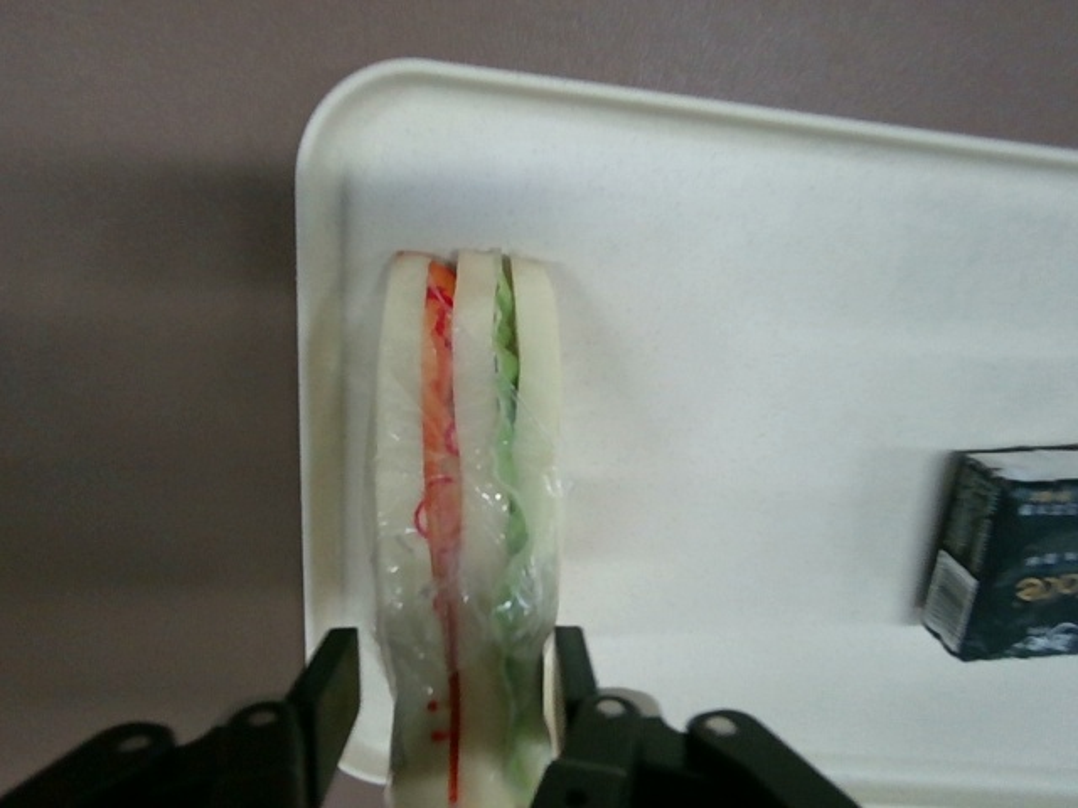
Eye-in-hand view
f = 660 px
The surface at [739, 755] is fourteen centimetres above the table.
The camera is twenty-one centimetres above the table.
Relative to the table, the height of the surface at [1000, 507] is two centimetres.
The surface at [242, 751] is thirteen centimetres above the table.
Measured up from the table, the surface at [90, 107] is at zero centimetres.
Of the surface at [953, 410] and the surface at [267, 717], the surface at [267, 717] is higher.
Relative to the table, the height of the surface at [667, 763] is thirteen centimetres.
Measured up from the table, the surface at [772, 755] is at fourteen centimetres.
